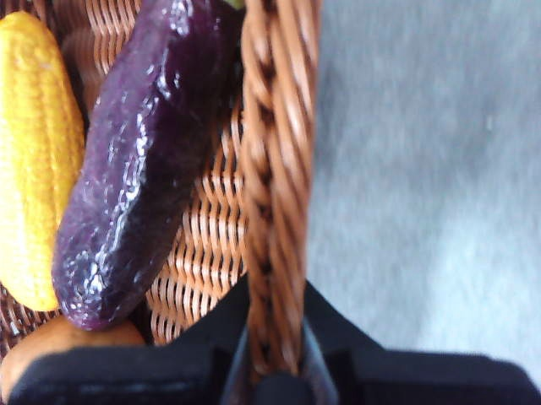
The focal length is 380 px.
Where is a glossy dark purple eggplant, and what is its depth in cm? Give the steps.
Pixel: (155, 110)
Endpoints: (87, 145), (195, 176)
Size in the image = sqrt((195 - 87)^2 + (176 - 145)^2) = 112 px
True size ≈ 4.2 cm
Distance = focal length * true size / size in the image = 380 * 4.2 / 112 = 14.2 cm
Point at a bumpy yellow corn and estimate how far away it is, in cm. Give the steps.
Pixel: (40, 114)
Endpoints: (41, 23), (41, 310)
Size in the image = 310 - 23 = 287 px
True size ≈ 13.4 cm
Distance = focal length * true size / size in the image = 380 * 13.4 / 287 = 17.7 cm
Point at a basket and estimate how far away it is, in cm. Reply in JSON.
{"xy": [254, 210], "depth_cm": 8.8}
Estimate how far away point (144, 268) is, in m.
0.158
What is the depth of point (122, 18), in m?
0.172
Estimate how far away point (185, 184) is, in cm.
15.0
